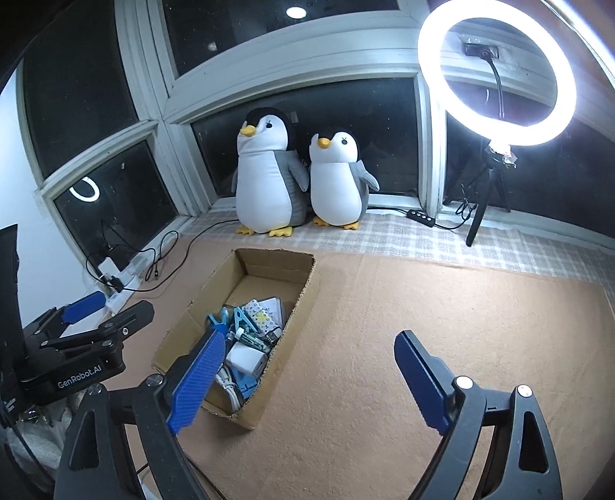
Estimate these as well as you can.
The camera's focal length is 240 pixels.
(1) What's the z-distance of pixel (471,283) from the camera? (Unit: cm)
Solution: 33.0 cm
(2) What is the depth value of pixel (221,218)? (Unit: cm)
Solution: 69.4 cm
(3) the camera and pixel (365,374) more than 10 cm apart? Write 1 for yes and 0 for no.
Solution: 1
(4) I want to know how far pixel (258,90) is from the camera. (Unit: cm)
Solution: 42.6 cm
